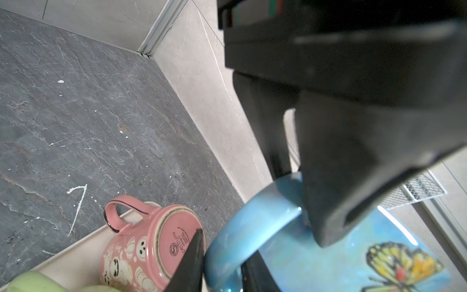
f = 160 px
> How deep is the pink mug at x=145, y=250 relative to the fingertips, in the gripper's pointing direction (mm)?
Roughly 38mm ahead of the tips.
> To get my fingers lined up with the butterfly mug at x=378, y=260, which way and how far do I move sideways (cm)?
7.1cm to the right to line up with the butterfly mug at x=378, y=260.
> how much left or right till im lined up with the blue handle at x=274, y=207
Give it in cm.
About 1.9cm to the right.
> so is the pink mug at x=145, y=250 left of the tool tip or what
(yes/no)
Yes.
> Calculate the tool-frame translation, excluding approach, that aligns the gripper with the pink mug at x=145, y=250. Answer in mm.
The alignment correction needed for the pink mug at x=145, y=250 in the tool frame is 79mm to the left and 70mm down.
